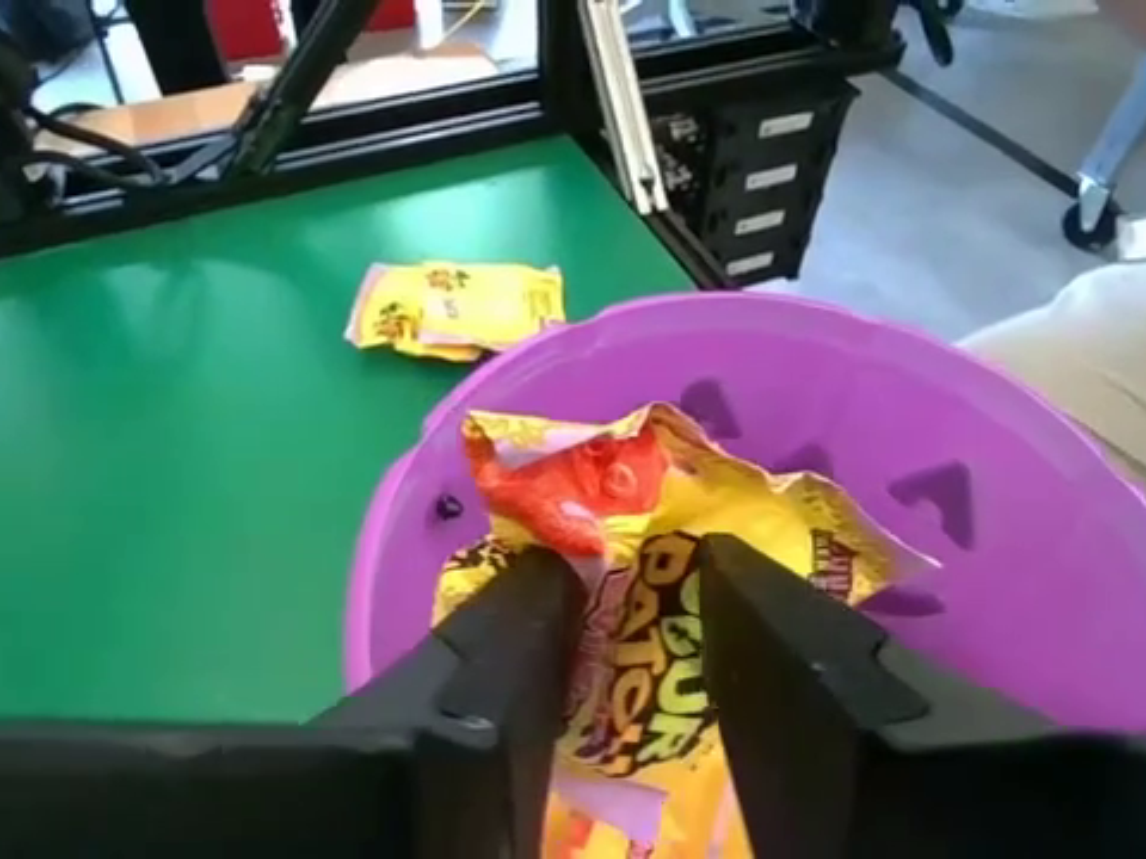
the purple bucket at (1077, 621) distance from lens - 185 mm
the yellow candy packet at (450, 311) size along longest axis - 109 mm
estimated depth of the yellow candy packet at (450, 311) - 392 mm
